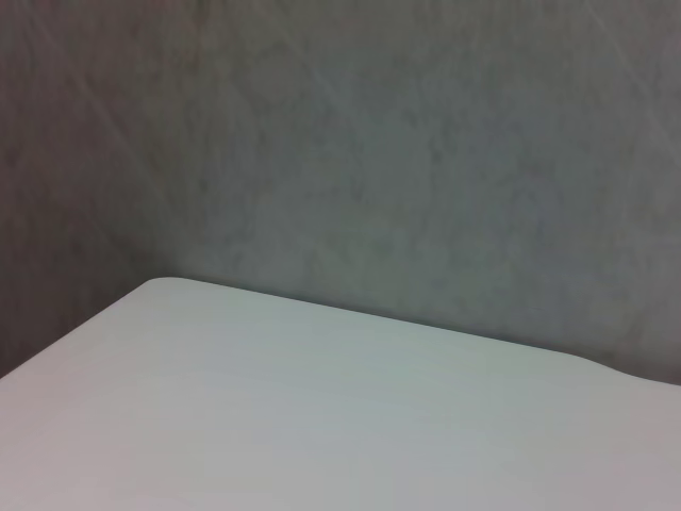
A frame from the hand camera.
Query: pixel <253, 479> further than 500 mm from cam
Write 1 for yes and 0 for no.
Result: 0
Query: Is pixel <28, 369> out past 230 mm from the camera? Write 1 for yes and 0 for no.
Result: 1
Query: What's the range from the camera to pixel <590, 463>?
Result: I'd estimate 391 mm.
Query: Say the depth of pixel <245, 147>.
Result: Maybe 541 mm.
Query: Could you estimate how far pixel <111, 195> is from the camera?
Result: Depth: 575 mm.
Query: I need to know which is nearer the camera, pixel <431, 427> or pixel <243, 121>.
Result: Pixel <431, 427> is closer.
